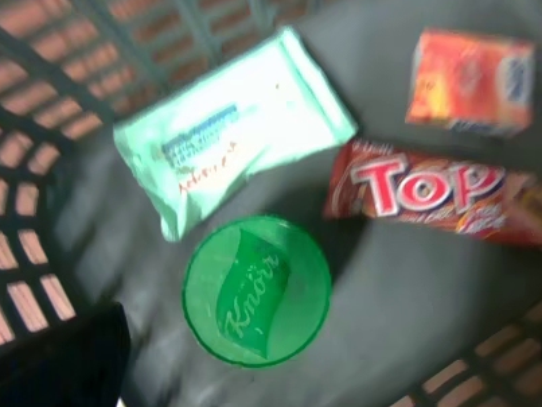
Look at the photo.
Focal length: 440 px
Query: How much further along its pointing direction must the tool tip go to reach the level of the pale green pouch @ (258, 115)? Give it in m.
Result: Approximately 0.173 meters
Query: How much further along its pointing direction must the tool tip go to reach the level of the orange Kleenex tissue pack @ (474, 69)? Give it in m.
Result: Approximately 0.198 meters
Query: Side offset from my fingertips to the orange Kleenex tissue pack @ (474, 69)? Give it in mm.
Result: Right: 87 millimeters
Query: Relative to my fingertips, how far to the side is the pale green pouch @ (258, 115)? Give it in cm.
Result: Left: 4.3 centimeters
